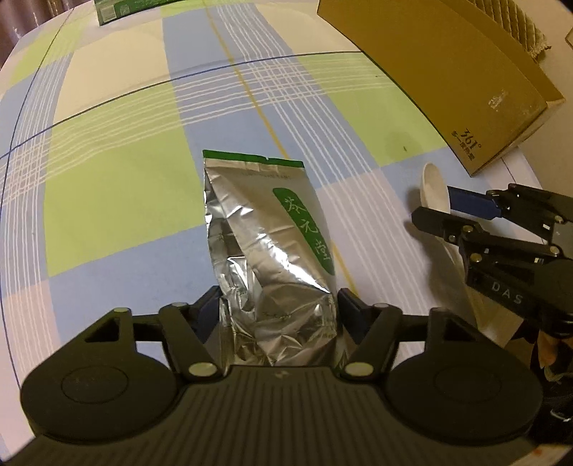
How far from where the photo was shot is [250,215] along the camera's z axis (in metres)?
0.14

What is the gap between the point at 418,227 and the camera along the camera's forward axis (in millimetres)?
179

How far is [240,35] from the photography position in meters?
0.27

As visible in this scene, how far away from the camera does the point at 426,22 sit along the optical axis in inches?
7.29

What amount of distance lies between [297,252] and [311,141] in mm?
127

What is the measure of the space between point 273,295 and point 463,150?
25.7cm

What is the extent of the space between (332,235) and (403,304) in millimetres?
75

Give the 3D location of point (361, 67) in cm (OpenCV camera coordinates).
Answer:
(10.0, -20.0, 27.9)

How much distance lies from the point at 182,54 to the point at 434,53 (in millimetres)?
282

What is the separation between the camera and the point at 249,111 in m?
0.23

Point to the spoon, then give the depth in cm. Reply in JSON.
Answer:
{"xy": [435, 182], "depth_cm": 17.9}

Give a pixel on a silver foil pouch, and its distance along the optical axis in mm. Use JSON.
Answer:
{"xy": [261, 221], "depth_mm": 136}

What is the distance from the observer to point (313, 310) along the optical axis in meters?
0.12

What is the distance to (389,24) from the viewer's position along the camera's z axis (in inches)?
9.04

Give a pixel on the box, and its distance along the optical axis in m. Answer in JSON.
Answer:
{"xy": [447, 72], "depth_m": 0.202}

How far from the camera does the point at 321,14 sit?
316mm

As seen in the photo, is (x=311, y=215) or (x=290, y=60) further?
(x=290, y=60)

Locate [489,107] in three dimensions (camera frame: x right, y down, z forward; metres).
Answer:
(0.199, -0.116, 0.178)

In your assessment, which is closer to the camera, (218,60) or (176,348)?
(176,348)

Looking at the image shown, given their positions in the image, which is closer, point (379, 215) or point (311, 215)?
point (311, 215)
